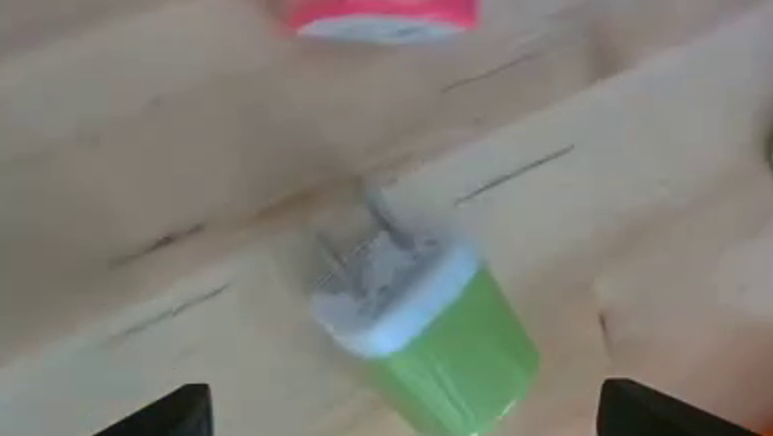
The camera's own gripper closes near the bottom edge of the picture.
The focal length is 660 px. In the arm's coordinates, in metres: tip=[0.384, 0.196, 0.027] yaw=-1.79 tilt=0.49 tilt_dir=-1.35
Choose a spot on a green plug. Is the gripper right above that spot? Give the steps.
Green plug: at (430, 352)
Spot straight below the gripper: (374, 387)
Gap right in the image ≈ 0.008 m
Gap up in the image ≈ 0.008 m
Image right, in the arm's axes = (cos(yaw), sin(yaw)) = (cos(-1.79), sin(-1.79)) = (-0.217, -0.976)
Image up, in the arm's axes = (-sin(yaw), cos(yaw)) = (0.976, -0.217)
Move = gap right × image right + gap up × image up = 0.008 × (-0.217, -0.976) + 0.008 × (0.976, -0.217) = (0.006, -0.010) m
New position = tip + move = (0.384, 0.196) + (0.006, -0.010) = (0.390, 0.186) m
Length of the move = √(0.006² + (-0.010)²) = 0.012 m
Lined up (within 0.02 m)? 0.012 < 0.02, so yes
